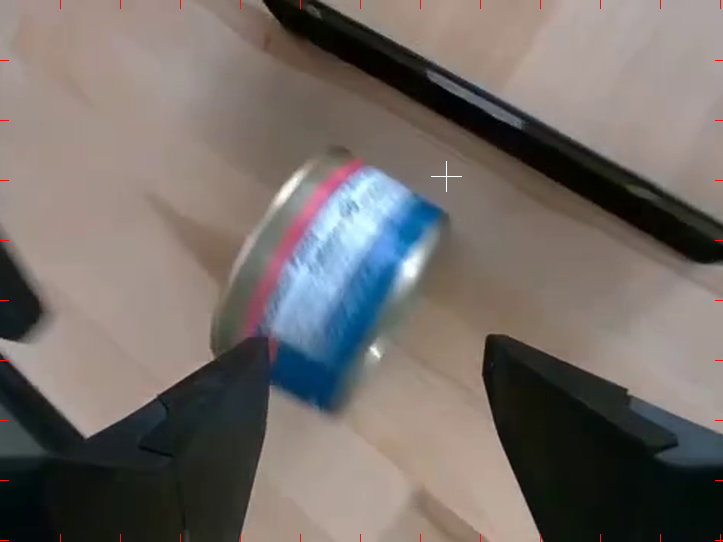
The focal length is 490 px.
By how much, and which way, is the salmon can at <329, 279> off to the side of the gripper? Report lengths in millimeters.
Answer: 13 millimeters left.
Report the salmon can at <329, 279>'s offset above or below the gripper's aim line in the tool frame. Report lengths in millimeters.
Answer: 8 millimeters up.
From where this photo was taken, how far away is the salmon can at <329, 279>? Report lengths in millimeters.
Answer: 131 millimeters.
